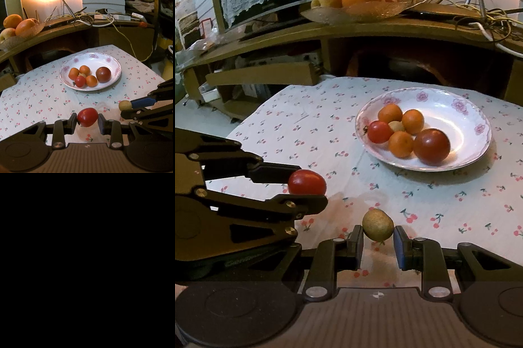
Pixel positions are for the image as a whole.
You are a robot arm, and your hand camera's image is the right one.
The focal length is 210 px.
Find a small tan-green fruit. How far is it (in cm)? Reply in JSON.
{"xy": [378, 225], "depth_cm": 14.0}
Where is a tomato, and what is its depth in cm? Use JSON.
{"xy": [307, 182], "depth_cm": 17.0}
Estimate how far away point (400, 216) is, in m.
0.21
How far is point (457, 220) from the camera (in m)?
0.20
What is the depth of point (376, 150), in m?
0.25
